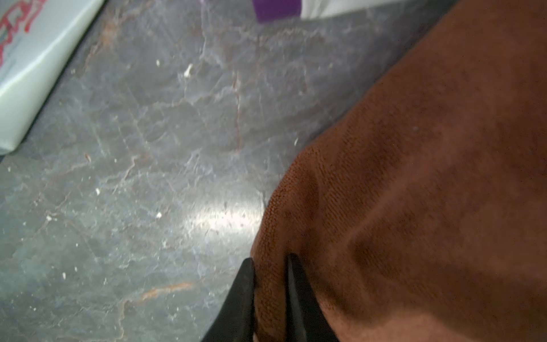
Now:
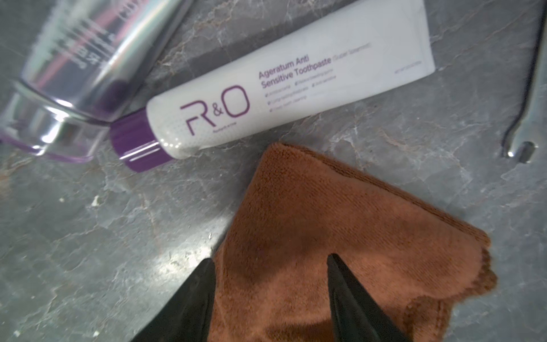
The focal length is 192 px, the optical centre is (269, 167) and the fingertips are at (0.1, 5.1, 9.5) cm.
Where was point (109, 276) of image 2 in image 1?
[183, 159]
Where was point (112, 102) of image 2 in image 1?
out of view
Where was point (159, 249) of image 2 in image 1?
[238, 143]
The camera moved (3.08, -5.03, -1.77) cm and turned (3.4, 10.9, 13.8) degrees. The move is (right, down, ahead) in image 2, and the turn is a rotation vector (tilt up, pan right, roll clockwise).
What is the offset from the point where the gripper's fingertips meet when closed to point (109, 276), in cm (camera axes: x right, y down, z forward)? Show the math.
Same point in image 1: (183, 159)
Lens distortion: small, but non-square pixels can throw off triangulation
Depth by eye ≈ 12.9 cm
Right of the camera ≈ -10.8 cm
Down from the camera ≈ 6.9 cm
From the fingertips = (right, down, depth) - fingertips = (-10.8, 6.9, 12.9) - (0.1, 5.1, 9.5) = (-10.9, 1.8, 3.4) cm
Is that point where the fingertips would close? no
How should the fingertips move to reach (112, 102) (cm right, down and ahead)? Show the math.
Same point in image 1: out of view, so can't triangulate
Depth by eye ≈ 9.4 cm
Right of the camera ≈ -7.7 cm
Down from the camera ≈ -3.0 cm
From the fingertips = (right, down, depth) - fingertips = (-7.7, -3.0, 9.4) - (0.1, 5.1, 9.5) = (-7.8, -8.1, -0.1) cm
Is that point where the fingertips would close? no
